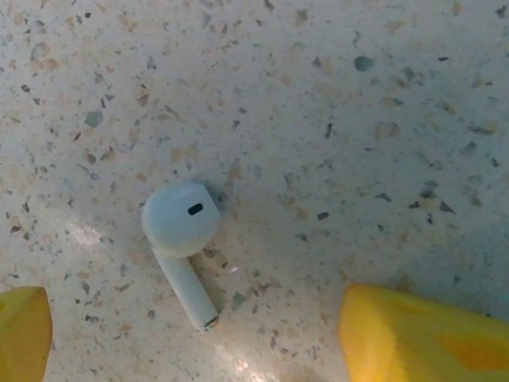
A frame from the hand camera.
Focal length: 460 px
distance gripper fingertips→the white earbud at pixel x=181, y=234? Tell me briefly.

Something like 1.5 cm.

